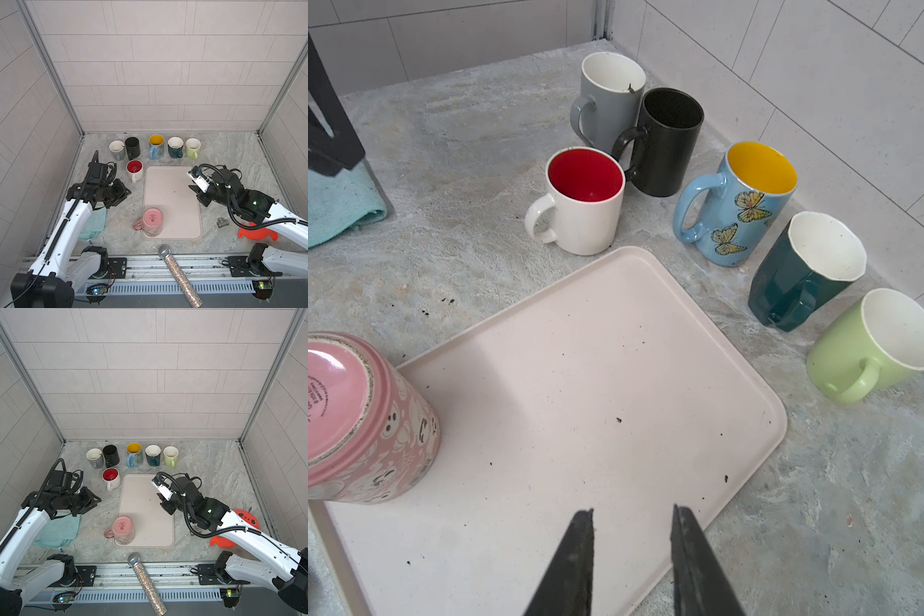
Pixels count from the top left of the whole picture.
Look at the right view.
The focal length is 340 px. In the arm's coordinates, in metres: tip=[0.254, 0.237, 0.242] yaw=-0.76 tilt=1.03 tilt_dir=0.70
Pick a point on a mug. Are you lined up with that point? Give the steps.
Mug: at (316, 422)
Going straight down, the gripper lands at: (576, 552)
Error right in the picture ≈ -0.152 m
Error up in the picture ≈ 0.055 m
Picture right, in the arm's axes = (cos(yaw), sin(yaw)) = (cos(-0.76), sin(-0.76)) = (0.725, -0.689)
Picture up, in the arm's axes = (-sin(yaw), cos(yaw)) = (0.689, 0.725)
Move = error right · picture right + error up · picture up = -0.152 · (0.725, -0.689) + 0.055 · (0.689, 0.725) = (-0.072, 0.145) m
Target = tip + move = (0.254, 0.237) + (-0.072, 0.145) = (0.182, 0.382) m
Distance to move = √((-0.072)² + 0.145²) = 0.162 m
Lined up (within 0.02 m)? 0.162 ≥ 0.02, so no
